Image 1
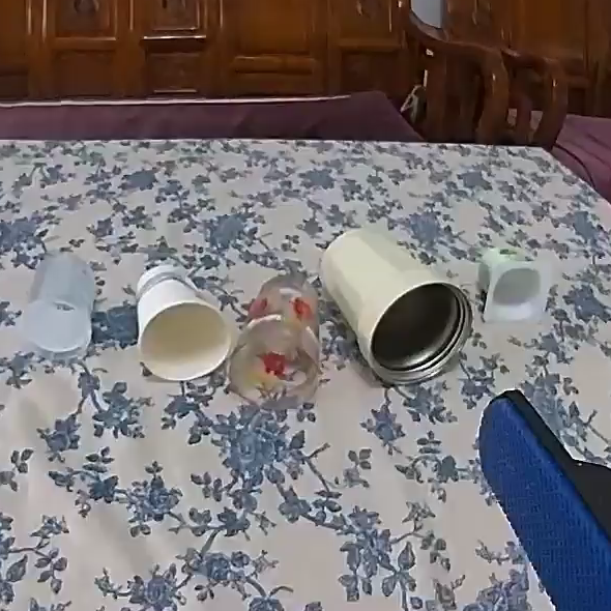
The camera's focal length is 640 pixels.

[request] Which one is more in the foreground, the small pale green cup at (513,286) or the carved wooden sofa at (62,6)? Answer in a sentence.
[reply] Measured from the camera, the closer of the small pale green cup at (513,286) and the carved wooden sofa at (62,6) is the small pale green cup.
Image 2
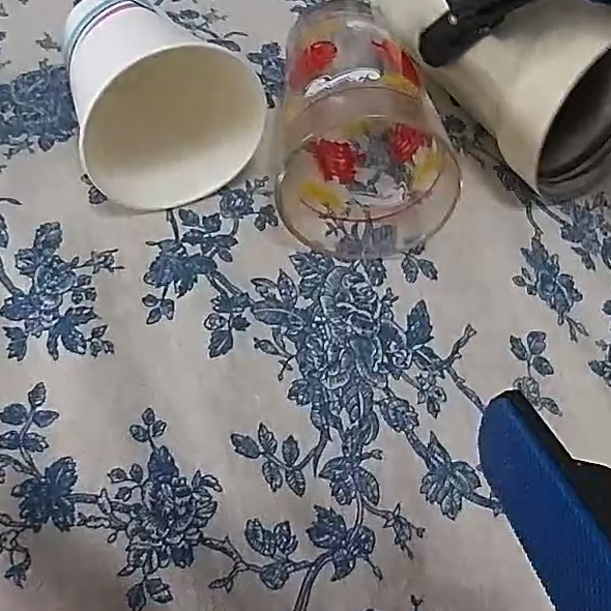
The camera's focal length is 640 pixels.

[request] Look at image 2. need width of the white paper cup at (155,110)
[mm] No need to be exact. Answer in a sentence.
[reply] In reality, the white paper cup at (155,110) is 80 mm wide.
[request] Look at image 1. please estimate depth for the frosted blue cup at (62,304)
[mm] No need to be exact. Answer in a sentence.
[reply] Looking through the camera, the frosted blue cup at (62,304) is about 485 mm away.
